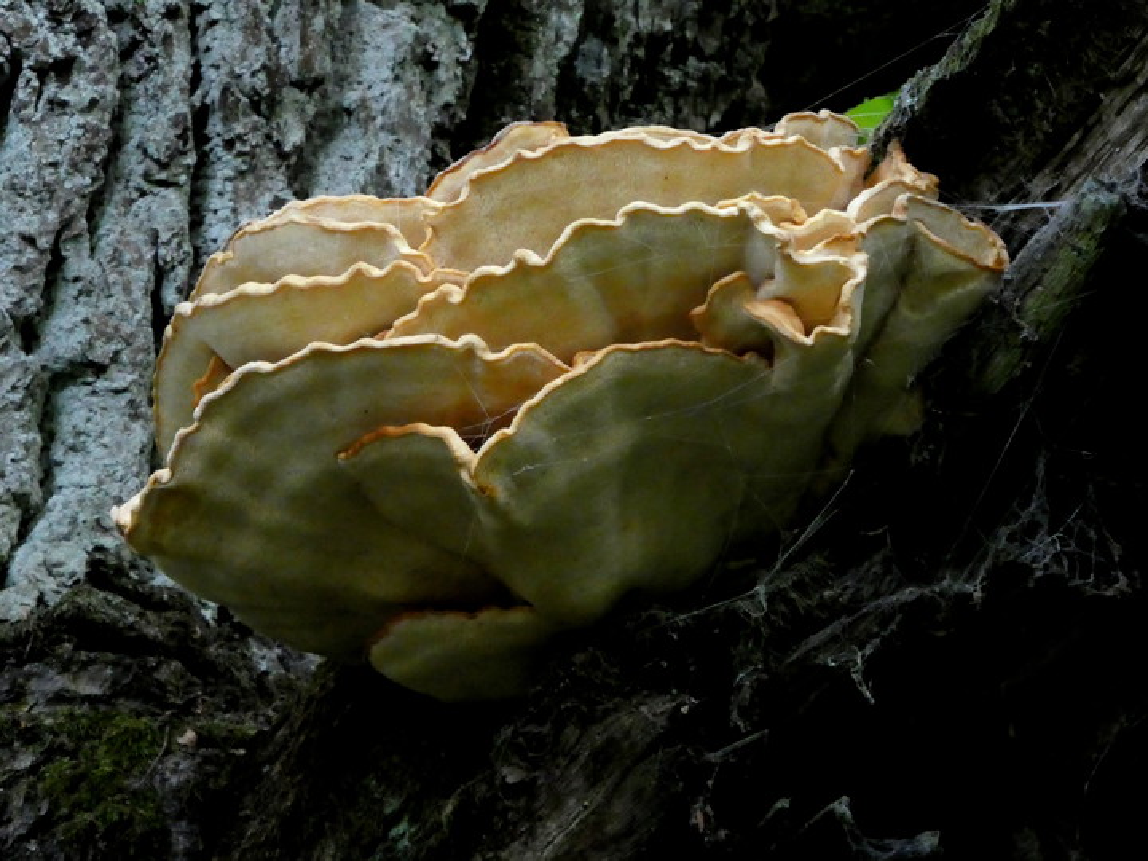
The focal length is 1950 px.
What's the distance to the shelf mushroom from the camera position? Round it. 69 cm.
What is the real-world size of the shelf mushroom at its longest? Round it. Approximately 33 cm.
